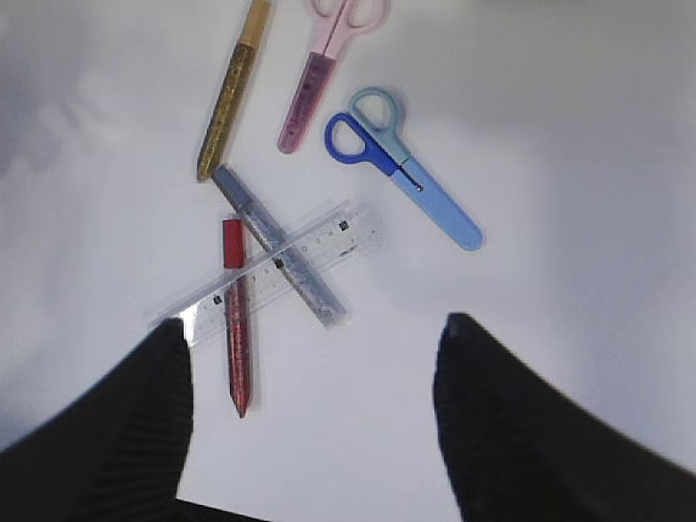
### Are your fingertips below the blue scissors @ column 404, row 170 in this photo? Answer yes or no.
Yes.

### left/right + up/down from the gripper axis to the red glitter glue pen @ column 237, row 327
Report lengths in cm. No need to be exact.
4 to the left, then 17 down

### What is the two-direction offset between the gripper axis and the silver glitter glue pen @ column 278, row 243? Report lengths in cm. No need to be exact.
2 to the left, then 11 down

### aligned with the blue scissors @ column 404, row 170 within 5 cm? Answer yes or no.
No.

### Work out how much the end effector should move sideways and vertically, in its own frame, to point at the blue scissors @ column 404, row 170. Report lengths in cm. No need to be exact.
6 to the right, then 6 down

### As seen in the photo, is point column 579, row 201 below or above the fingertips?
Above.

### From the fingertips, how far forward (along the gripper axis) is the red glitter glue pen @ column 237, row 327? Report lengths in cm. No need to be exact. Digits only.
23

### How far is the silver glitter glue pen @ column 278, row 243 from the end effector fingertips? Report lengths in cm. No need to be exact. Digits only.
27

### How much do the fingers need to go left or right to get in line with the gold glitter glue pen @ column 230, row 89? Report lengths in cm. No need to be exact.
5 to the left

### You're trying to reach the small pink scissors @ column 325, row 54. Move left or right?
right

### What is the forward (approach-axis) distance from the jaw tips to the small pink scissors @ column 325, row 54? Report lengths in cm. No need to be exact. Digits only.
30

